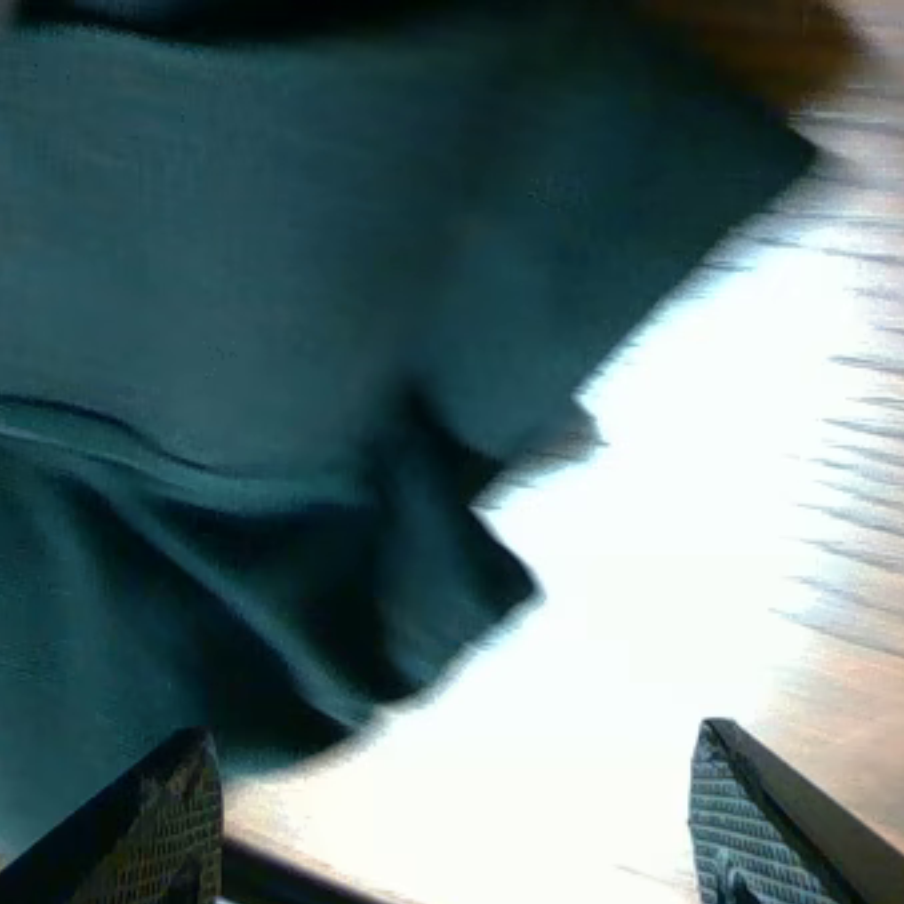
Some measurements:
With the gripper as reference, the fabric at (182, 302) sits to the left.
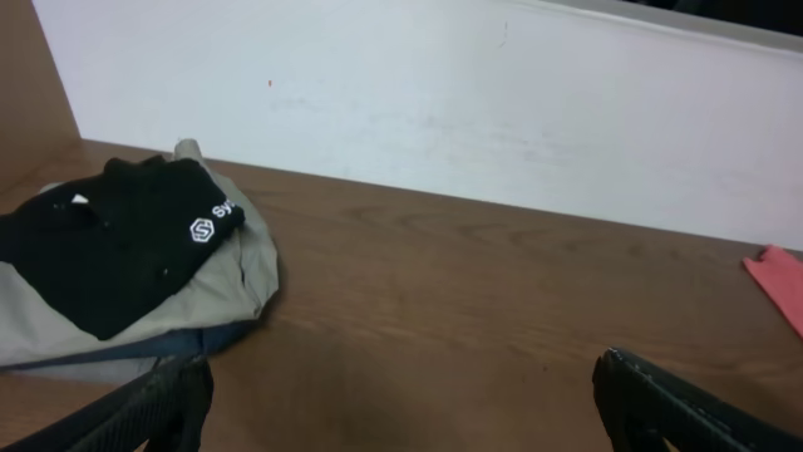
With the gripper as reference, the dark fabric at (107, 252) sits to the left.
